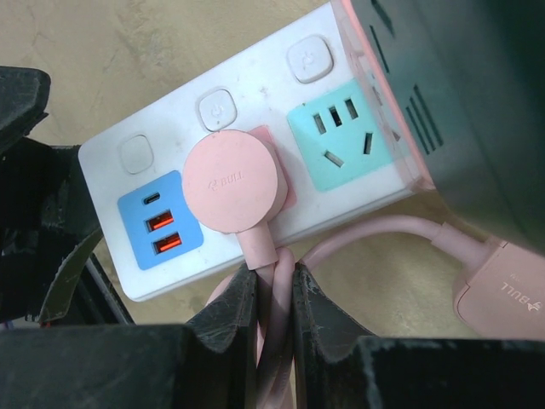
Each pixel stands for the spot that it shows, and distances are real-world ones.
- How distant is the point at 397,316 from the point at 62,200?
- 19.7 centimetres.
- How far away does the point at 94,179 sit from the point where this was shot?
- 16.8 centimetres.
- What is the depth value of the point at 90,275?
- 35.6 centimetres.
